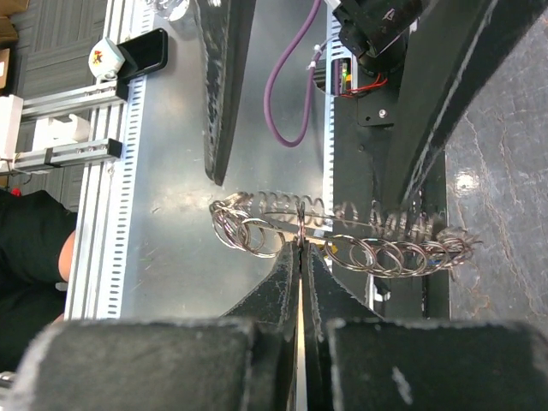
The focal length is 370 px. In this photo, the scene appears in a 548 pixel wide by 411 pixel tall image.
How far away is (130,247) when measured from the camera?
2.060 feet

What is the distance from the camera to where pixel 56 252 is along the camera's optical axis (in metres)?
0.76

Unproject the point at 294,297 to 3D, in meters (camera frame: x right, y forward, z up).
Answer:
(0.005, 0.090, -0.023)

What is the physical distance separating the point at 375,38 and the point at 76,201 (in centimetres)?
183.2

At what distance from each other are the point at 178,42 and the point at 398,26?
0.43 metres

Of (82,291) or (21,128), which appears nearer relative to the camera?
(82,291)

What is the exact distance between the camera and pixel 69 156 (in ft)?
2.28

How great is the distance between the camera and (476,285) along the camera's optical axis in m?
0.40

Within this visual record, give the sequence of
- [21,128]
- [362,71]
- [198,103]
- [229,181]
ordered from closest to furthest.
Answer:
[362,71] < [229,181] < [198,103] < [21,128]

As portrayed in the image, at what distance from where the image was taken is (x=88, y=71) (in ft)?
6.65

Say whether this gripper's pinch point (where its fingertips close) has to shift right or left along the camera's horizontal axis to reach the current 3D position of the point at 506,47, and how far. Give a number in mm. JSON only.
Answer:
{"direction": "right", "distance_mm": 45}

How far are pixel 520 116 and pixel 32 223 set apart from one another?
87.8 cm

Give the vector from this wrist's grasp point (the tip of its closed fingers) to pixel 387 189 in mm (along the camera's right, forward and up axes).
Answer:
(27, -28, 23)

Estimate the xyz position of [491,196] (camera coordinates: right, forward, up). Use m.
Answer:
(0.254, 0.410, 0.011)

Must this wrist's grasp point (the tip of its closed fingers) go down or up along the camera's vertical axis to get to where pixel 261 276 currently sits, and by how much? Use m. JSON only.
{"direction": "down", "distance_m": 0.080}

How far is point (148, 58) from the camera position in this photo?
2.219ft

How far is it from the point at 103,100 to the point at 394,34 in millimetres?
534

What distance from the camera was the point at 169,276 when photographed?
58.4cm

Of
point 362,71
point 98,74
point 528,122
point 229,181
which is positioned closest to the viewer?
point 528,122

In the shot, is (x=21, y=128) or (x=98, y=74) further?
(x=21, y=128)

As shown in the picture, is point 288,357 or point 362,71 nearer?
point 288,357

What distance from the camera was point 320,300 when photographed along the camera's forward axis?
8.6 cm

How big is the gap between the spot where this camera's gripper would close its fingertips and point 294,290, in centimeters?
5.5

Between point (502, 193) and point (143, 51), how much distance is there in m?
0.63

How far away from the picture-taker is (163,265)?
0.59m

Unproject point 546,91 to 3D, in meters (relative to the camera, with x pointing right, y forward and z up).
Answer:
(0.319, 0.402, 0.134)

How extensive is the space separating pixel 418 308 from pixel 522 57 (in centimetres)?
32.9
